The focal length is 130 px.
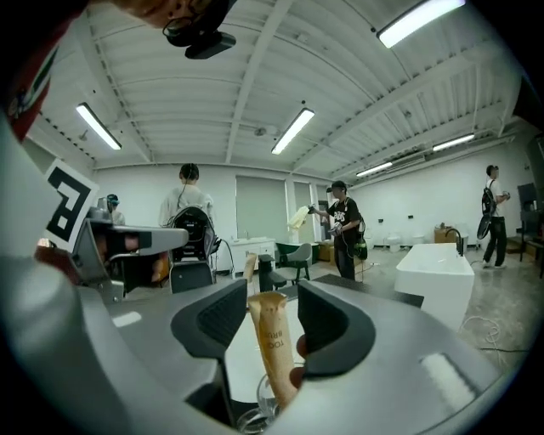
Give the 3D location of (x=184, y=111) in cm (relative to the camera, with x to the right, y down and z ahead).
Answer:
(-134.5, -163.1, 140.2)

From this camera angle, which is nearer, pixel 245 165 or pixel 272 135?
pixel 272 135

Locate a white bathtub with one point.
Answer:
(438, 276)

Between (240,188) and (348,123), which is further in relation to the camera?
(240,188)

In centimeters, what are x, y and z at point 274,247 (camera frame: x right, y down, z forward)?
(5.8, 69.1, 290.2)

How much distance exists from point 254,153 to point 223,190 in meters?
1.194

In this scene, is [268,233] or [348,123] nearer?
[348,123]

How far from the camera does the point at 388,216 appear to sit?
3.555 metres

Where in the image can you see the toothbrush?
[274, 349]

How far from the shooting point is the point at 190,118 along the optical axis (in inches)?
62.05

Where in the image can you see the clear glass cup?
(253, 417)

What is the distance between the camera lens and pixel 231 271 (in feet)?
9.156

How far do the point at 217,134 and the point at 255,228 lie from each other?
2.366 metres

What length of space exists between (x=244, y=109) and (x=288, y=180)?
2.472m

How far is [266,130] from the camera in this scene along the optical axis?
1.745m

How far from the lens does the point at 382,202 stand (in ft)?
12.036

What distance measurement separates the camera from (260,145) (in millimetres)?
2620

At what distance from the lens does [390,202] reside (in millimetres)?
3429

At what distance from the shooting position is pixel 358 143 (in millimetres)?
2440

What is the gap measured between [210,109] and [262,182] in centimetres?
227.3
